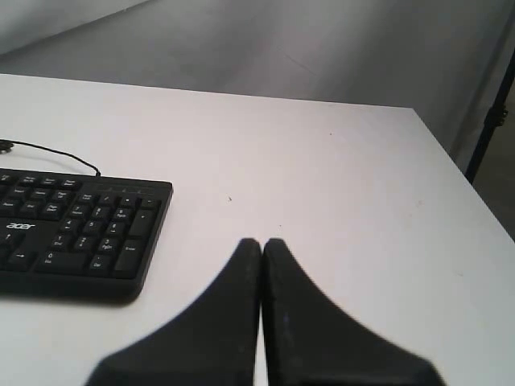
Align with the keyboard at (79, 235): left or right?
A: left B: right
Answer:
A
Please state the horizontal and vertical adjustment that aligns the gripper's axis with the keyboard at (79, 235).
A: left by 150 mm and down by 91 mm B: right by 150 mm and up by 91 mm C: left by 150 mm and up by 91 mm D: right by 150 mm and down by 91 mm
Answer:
A
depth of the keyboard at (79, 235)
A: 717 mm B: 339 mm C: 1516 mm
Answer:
B
